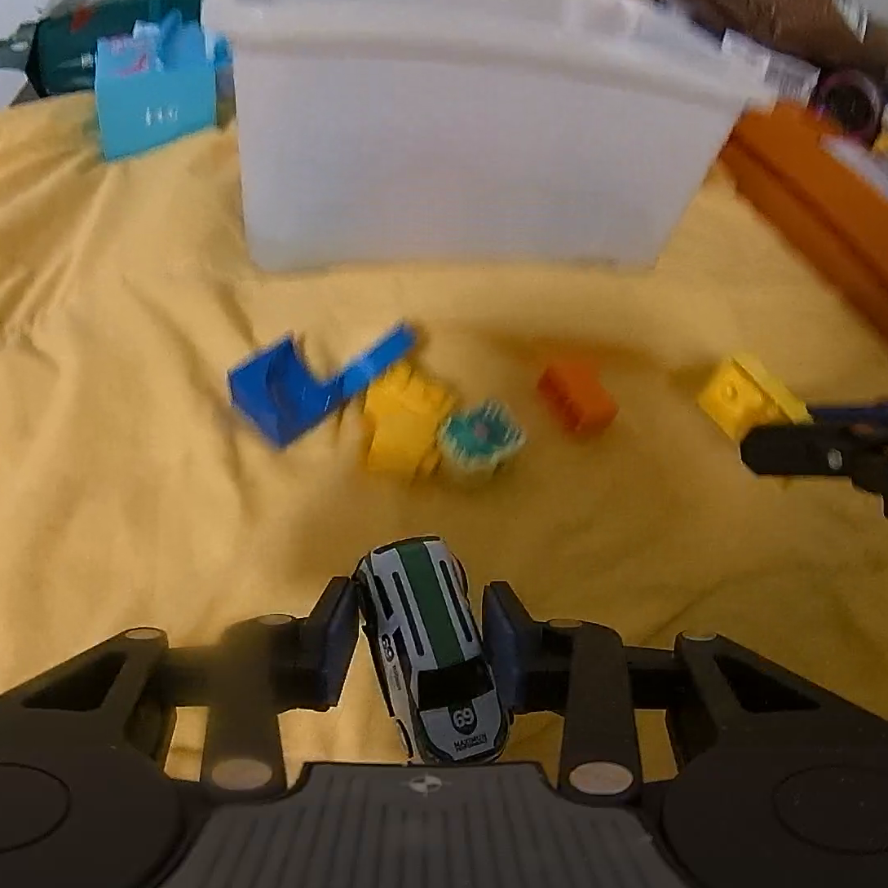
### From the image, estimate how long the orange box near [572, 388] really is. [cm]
Best guess, 3.5 centimetres.

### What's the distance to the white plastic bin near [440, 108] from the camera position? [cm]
Roughly 22.3 centimetres.

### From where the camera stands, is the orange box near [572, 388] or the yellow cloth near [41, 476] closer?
Should be the yellow cloth.

